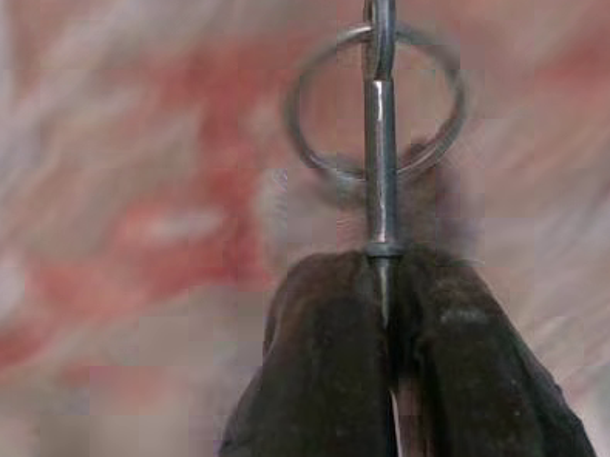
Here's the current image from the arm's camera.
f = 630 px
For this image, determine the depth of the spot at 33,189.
Around 164 mm
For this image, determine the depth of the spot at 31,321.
Around 206 mm
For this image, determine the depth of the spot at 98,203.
Around 173 mm
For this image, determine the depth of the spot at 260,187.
Around 180 mm
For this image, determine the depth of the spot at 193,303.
Around 219 mm
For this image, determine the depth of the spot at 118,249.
Around 188 mm
